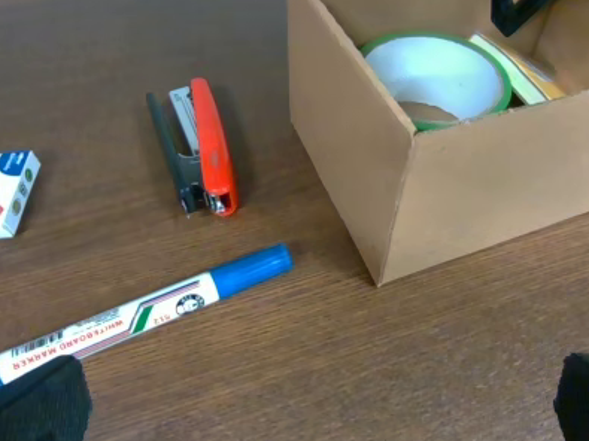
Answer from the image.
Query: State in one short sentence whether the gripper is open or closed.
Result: The gripper is open.
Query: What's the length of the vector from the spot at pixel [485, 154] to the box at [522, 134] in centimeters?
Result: I'd say 1.6 cm.
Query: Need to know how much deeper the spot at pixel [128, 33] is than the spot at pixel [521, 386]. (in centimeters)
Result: 17.4 cm behind.
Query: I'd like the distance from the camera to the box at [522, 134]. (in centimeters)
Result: The depth is 17.7 cm.
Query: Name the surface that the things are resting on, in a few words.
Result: A brown wooden tabletop
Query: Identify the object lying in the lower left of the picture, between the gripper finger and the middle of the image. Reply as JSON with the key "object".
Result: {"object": "whiteboard marker"}
